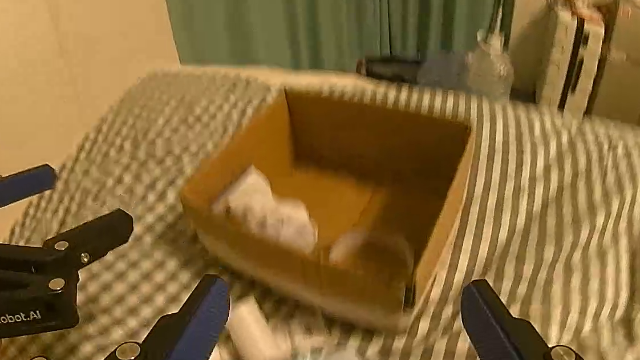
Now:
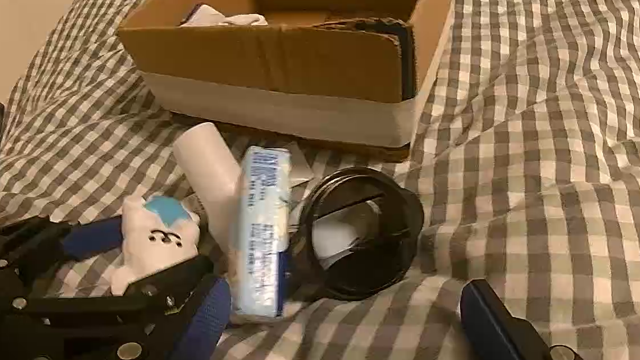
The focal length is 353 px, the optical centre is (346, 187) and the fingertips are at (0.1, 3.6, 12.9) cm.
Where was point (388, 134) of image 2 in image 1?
[391, 324]
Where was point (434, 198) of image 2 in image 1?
out of view
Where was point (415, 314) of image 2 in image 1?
out of view
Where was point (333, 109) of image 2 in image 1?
[353, 308]
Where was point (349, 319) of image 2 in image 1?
out of view
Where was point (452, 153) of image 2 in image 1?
[437, 342]
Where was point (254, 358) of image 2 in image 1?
out of view
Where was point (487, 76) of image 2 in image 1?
[482, 265]
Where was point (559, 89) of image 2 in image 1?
[536, 289]
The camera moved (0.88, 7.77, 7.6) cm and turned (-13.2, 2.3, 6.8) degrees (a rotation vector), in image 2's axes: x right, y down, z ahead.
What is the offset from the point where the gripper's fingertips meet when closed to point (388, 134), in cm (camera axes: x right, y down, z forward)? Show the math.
In image 1: (391, 324)
Lens distortion: too large to triangulate
Estimated depth ≈ 21.8 cm
Right of the camera = (x - centre x) × depth / focal length = (388 - 346) × 21.8 / 353 = 2.6 cm
Down from the camera = (y - centre y) × depth / focal length = (134 - 187) × 21.8 / 353 = -3.3 cm
From the fingertips = (right, down, depth) - fingertips = (2.6, -3.3, 21.8) - (0.1, 3.6, 12.9) = (2.5, -6.9, 8.9) cm
Would closing now pinch that exact spot? no
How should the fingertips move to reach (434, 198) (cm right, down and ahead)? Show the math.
In image 1: out of view, so can't triangulate
Estimated depth ≈ 20.5 cm
Right of the camera = (x - centre x) × depth / focal length = (434 - 346) × 20.5 / 353 = 5.1 cm
Down from the camera = (y - centre y) × depth / focal length = (198 - 187) × 20.5 / 353 = 0.6 cm
From the fingertips = (right, down, depth) - fingertips = (5.1, 0.6, 20.5) - (0.1, 3.6, 12.9) = (5.0, -3.0, 7.6) cm
Would closing now pinch that exact spot? no
